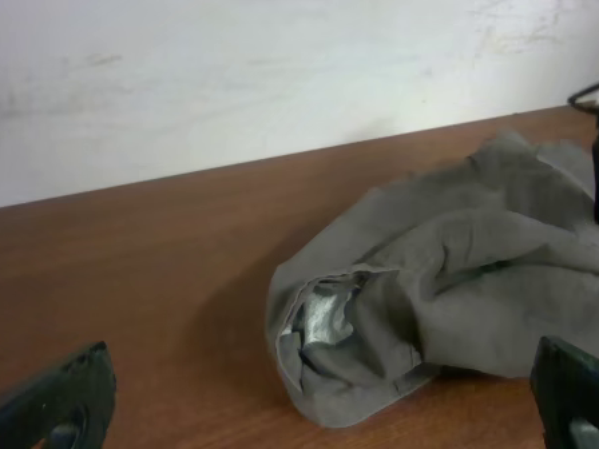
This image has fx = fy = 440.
Is the cloth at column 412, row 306 less than 410 mm away from the gripper tips or not?

yes

